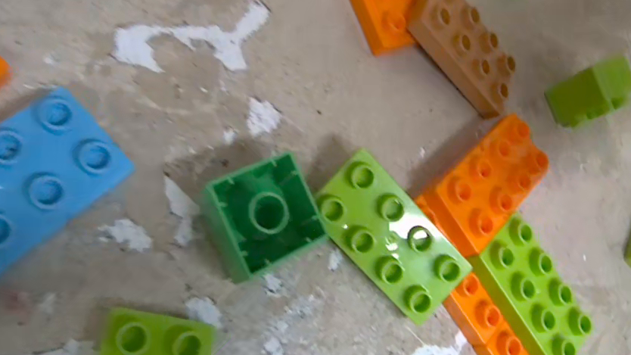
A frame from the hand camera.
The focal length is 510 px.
If the camera pans left, will the lime brick at (524, 285) drift toward the middle of the frame? no
If I tell someone standing where the camera is to look right of the green square at (377, 225) to find the lime brick at (524, 285), is that correct advice? yes
If you cropped rows off the top of the photo one at a time, which of the green square at (377, 225) or the lime brick at (524, 285) would disappear first? the green square
